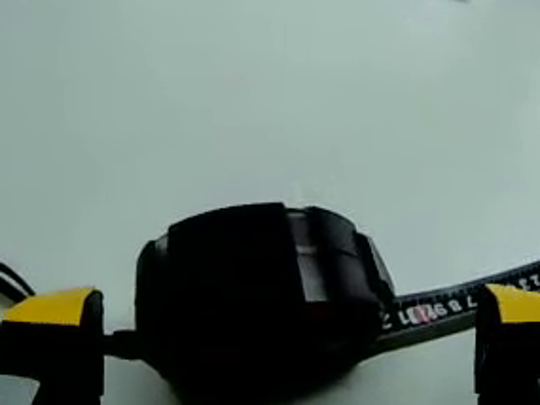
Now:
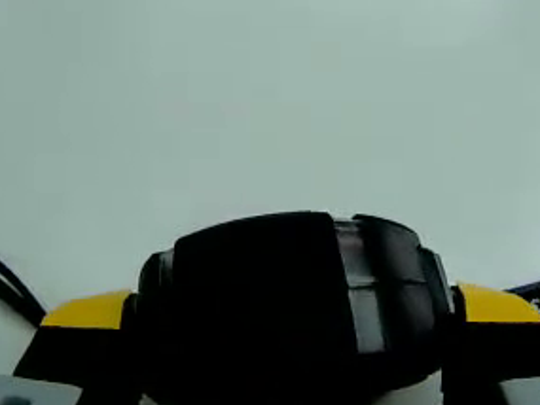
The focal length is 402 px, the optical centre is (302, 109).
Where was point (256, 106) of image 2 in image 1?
[233, 133]
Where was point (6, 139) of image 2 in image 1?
[6, 165]
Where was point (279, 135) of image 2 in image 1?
[254, 157]
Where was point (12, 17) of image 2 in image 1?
[3, 54]
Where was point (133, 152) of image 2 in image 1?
[124, 175]
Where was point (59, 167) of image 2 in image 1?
[57, 190]
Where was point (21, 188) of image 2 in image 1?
[23, 209]
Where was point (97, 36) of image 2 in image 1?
[85, 73]
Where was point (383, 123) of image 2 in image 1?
[348, 144]
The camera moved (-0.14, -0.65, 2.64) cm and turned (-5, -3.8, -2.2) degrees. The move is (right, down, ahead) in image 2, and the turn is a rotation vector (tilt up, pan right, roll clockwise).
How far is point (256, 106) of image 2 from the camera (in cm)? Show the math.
Same point in image 1: (233, 133)
Lens distortion: small
With the camera's turn undone = (233, 133) rotated by (5, 3.8, 2.2) degrees = (260, 96)
Disparity in y = 96 - 106 = -10 px
Pixels from centre = 96 - 109 = -13 px
Depth = (focal length * move down - pixels from centre * move ahead) / disparity = (402 * (-0.65) - (-13) * 2.64) / (-10) = (-261.3 - (-34.32)) / (-10) = -226.98 / (-10) = 22.7 cm
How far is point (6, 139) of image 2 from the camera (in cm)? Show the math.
Same point in image 1: (6, 165)
Lens distortion: too large to triangulate
Depth ≈ 18.1 cm
